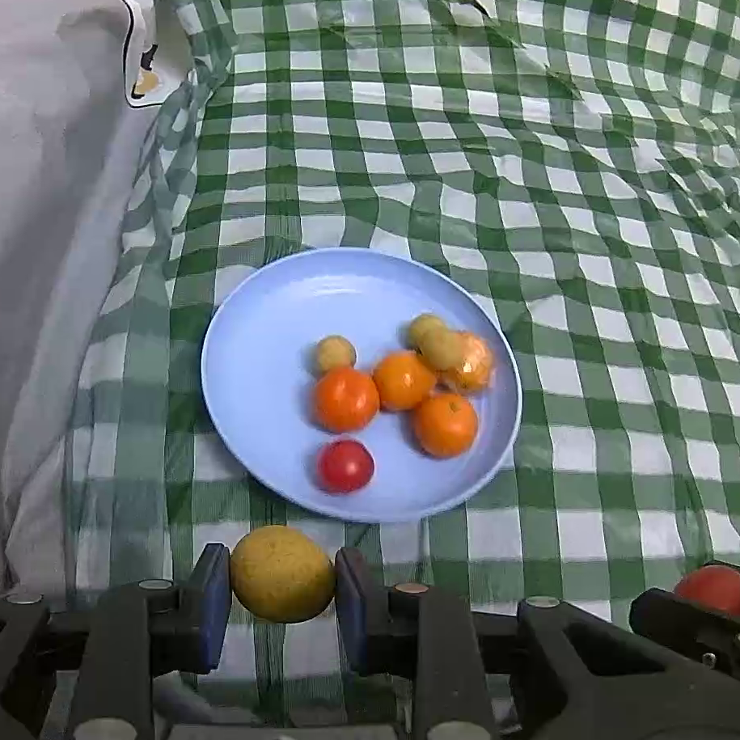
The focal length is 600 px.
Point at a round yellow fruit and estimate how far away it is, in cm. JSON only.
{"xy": [282, 576], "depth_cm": 13.1}
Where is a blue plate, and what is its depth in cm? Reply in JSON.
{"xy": [363, 295], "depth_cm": 40.8}
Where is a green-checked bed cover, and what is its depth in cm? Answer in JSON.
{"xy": [655, 112], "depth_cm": 54.6}
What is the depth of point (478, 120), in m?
0.54
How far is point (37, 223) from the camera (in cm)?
34.9
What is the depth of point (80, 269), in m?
0.42
